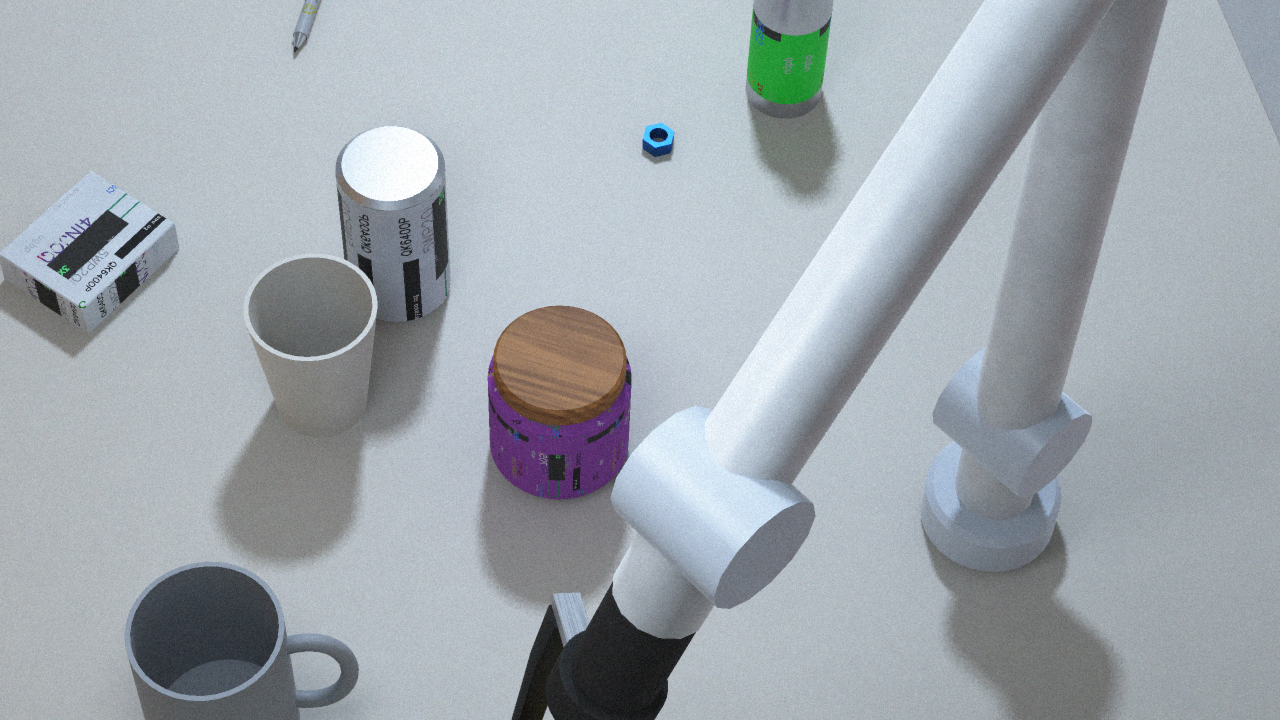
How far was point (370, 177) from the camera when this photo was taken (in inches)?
61.78

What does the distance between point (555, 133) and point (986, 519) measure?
0.413 m

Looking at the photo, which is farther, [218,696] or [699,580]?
[218,696]

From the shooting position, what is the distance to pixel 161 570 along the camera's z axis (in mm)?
1550

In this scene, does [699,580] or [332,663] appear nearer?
[699,580]

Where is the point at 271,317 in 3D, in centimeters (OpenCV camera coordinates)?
(-22.2, -2.6, 158.0)

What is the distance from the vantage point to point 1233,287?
5.557 feet

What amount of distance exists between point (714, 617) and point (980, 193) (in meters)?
0.478

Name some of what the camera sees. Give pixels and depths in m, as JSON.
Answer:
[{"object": "can", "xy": [396, 219], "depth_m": 1.568}, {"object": "jar", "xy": [559, 402], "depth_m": 1.513}]

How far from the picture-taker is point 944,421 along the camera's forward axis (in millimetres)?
1497

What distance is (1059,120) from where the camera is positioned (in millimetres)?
1254

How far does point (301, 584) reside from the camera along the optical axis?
154.7 centimetres

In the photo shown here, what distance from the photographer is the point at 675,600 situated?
117.3 centimetres

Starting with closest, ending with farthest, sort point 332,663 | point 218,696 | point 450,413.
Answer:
point 218,696 < point 332,663 < point 450,413

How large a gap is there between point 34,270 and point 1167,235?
72.9 cm

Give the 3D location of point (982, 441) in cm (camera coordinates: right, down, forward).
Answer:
(19.3, 4.6, 148.1)

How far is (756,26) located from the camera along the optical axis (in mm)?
1712

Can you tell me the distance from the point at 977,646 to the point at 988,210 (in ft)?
1.075
